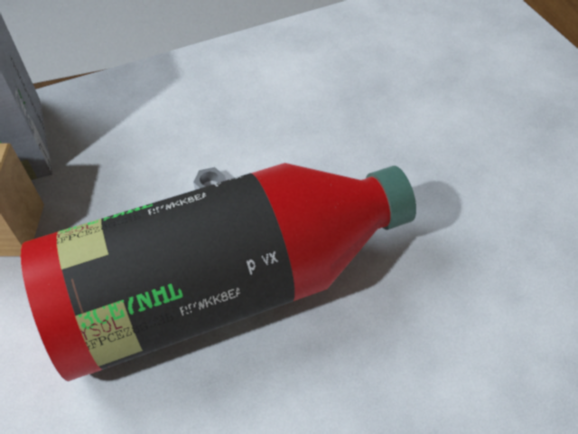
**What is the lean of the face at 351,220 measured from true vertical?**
39 deg

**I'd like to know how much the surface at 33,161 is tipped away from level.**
90 deg

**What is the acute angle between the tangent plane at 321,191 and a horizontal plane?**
30 deg

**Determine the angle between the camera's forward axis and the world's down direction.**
36 deg

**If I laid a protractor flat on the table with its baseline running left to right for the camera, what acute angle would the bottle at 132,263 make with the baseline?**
22 deg

